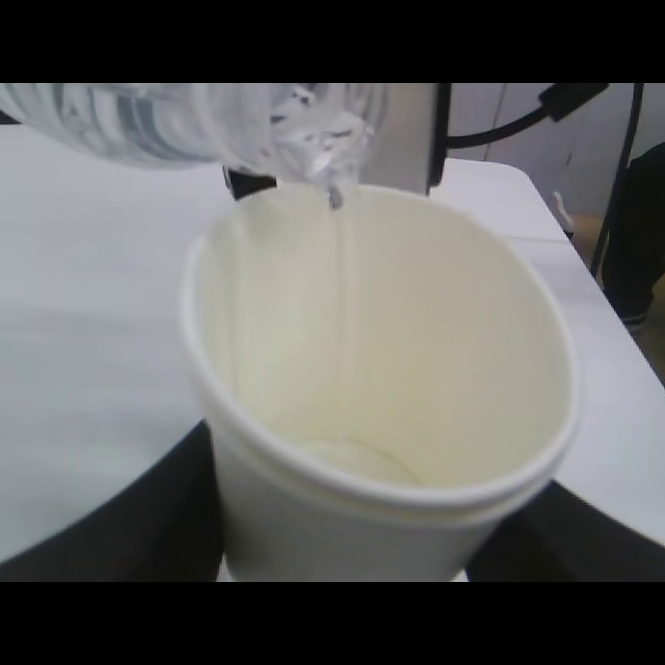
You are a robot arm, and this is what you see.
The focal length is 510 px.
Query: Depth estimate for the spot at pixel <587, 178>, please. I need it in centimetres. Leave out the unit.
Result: 162.5
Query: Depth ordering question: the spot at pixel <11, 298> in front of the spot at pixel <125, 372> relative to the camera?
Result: No.
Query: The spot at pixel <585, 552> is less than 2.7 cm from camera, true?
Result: No.
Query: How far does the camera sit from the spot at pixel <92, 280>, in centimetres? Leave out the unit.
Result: 29.8
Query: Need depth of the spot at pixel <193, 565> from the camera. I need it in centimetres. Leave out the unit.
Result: 8.9
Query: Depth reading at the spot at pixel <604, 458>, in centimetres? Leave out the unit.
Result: 22.6
